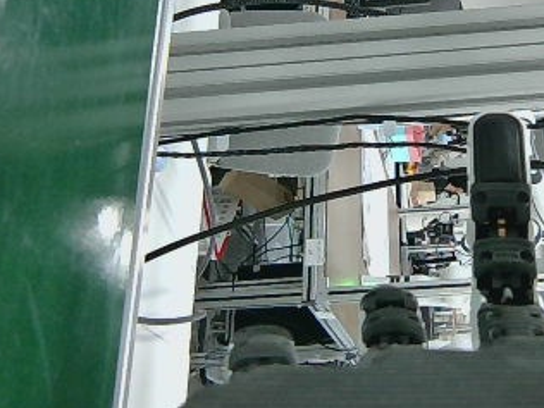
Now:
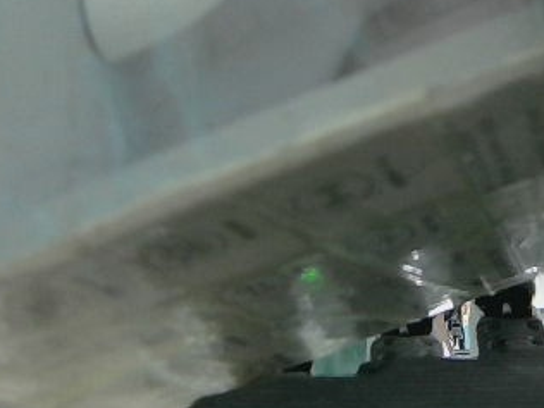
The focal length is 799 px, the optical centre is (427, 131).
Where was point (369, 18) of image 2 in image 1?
out of view
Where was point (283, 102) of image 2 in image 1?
out of view
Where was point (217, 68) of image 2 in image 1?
out of view
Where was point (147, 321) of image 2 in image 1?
out of view
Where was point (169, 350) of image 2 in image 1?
out of view
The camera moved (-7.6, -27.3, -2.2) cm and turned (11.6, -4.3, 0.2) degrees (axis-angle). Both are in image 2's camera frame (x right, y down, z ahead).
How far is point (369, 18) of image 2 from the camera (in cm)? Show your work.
In image 1: out of view, so can't triangulate
Depth by eye ≈ 9.5 cm
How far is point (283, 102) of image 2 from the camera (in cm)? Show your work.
In image 1: out of view, so can't triangulate
Depth by eye ≈ 9.3 cm
